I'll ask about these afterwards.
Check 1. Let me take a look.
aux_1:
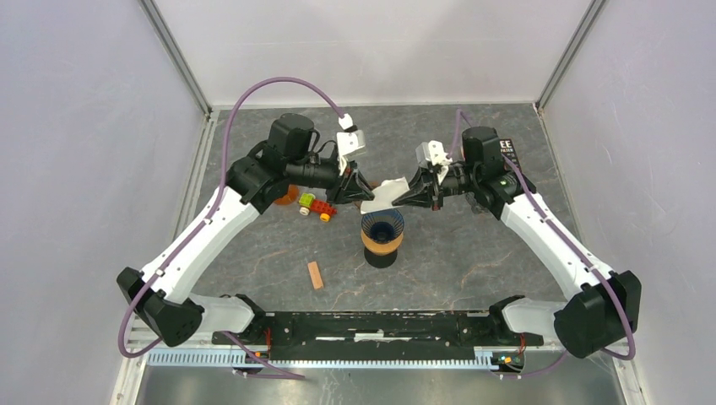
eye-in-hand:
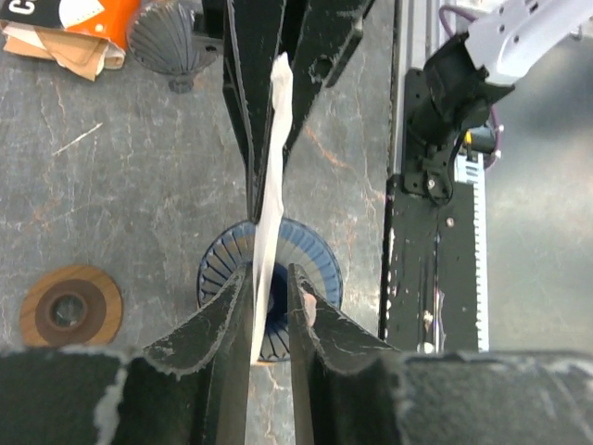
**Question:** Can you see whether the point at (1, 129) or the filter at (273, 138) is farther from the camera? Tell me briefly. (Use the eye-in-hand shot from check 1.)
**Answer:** My answer is the point at (1, 129).

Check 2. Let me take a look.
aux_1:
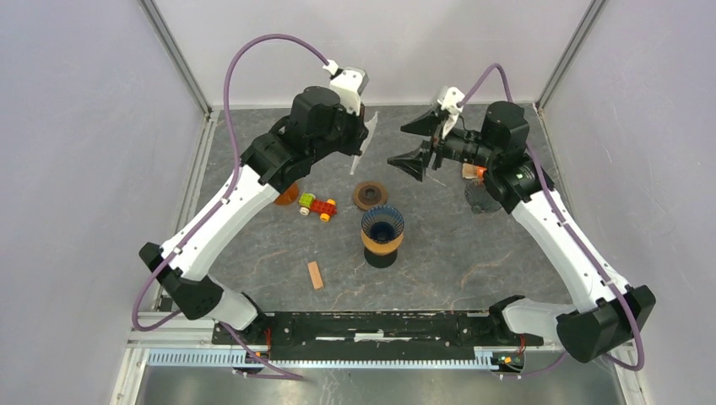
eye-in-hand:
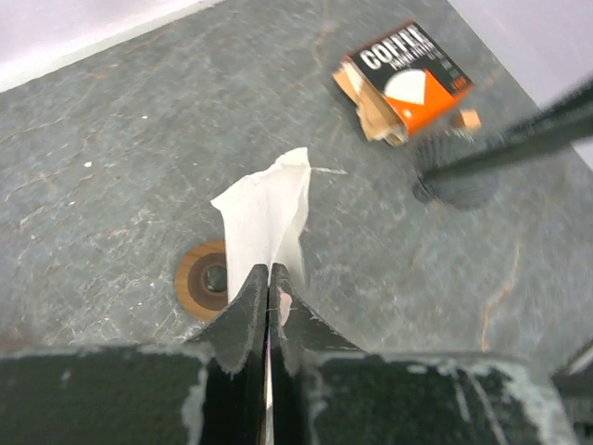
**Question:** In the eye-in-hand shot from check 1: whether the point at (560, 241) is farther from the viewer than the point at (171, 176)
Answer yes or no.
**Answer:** Yes

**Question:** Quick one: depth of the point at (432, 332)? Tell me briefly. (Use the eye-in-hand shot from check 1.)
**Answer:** Around 18.7 inches.

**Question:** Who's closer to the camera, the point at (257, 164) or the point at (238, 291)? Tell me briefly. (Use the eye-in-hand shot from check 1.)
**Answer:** That's the point at (238, 291).

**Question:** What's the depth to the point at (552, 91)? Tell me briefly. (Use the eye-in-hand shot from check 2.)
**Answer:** 26.1 inches, roughly.

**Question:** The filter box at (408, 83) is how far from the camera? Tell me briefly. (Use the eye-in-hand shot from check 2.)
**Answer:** Looks like 21.9 inches.

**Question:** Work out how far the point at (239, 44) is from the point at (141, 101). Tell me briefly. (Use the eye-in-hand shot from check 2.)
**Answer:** Around 6.7 inches, point to point.

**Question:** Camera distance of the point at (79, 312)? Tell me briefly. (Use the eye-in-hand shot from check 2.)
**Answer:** The depth is 17.7 inches.

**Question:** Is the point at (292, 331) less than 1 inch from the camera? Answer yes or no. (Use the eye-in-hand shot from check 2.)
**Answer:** No

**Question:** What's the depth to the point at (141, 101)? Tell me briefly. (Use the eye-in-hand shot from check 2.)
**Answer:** Roughly 21.2 inches from the viewpoint.

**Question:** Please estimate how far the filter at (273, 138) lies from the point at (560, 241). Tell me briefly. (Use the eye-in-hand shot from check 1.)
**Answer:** Around 20.9 inches, point to point.

